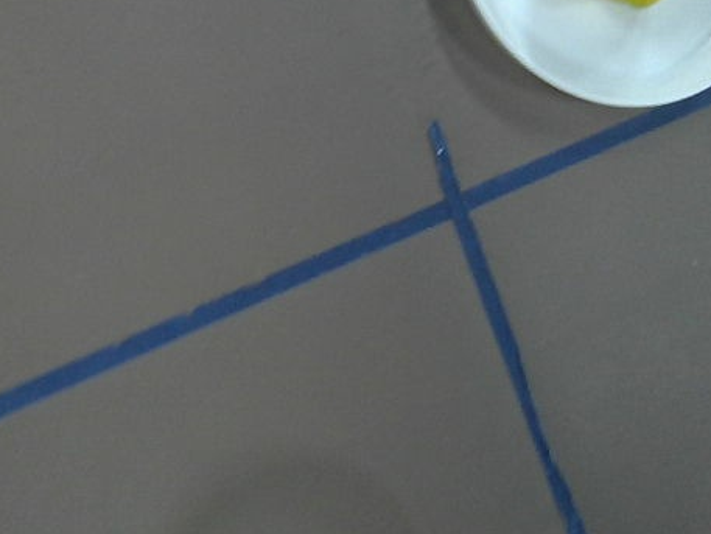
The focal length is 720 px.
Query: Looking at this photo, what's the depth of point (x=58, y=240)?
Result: 310 mm
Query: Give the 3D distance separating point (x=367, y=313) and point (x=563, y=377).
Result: 104 mm
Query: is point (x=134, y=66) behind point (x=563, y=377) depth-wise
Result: no
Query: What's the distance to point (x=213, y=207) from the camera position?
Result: 320 mm
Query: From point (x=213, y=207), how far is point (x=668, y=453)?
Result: 257 mm
